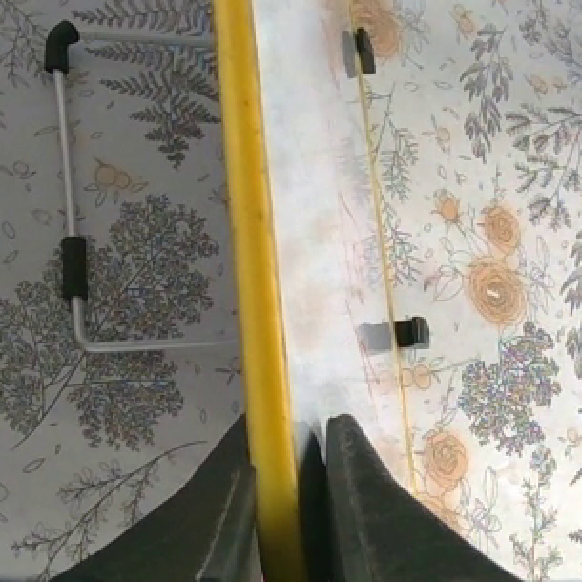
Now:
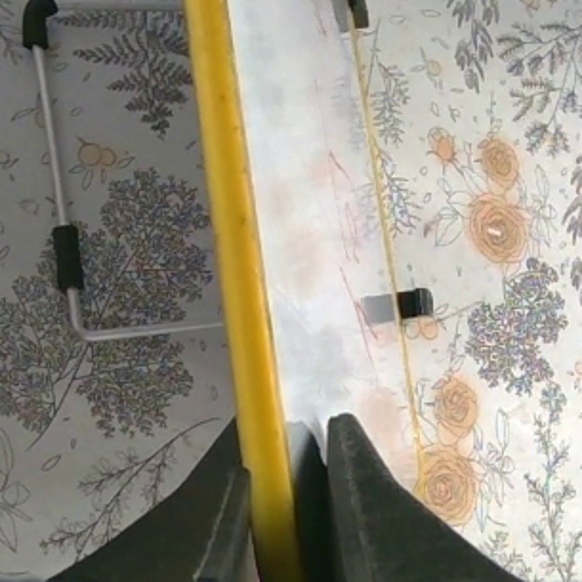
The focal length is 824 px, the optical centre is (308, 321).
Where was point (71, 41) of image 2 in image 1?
[99, 70]
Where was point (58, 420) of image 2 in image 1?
[45, 424]
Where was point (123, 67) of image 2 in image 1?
[146, 100]
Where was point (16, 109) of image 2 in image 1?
[40, 126]
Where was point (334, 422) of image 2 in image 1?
on the gripper
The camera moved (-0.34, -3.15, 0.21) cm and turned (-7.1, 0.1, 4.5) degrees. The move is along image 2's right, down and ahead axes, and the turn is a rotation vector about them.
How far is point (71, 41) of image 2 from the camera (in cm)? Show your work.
Match in image 1: (99, 70)
Lens distortion: small
Without the rotation = (99, 70) rotated by (7.1, -0.1, -4.5) degrees = (64, -28)
Parallax in y = -28 − 41 = -69 px
Pixels from centre = -28 − 321 = -349 px
Depth = (focal length × move down − pixels from centre × move ahead) / parallax = (824 × (-3.15) − (-349) × 0.21) / (-69) = (-2595.6 − (-73.29)) / (-69) = -2522.31 / (-69) = 36.6 cm
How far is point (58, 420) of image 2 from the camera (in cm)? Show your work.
Match in image 1: (45, 424)
Lens distortion: small
Without the rotation = (45, 424) rotated by (7.1, -0.1, -4.5) degrees = (51, 342)
Parallax in y = 342 − 420 = -78 px
Pixels from centre = 342 − 321 = 21 px
Depth = (focal length × move down − pixels from centre × move ahead) / parallax = (824 × (-3.15) − 21 × 0.21) / (-78) = (-2595.6 − 4.41) / (-78) = -2600.01 / (-78) = 33.3 cm
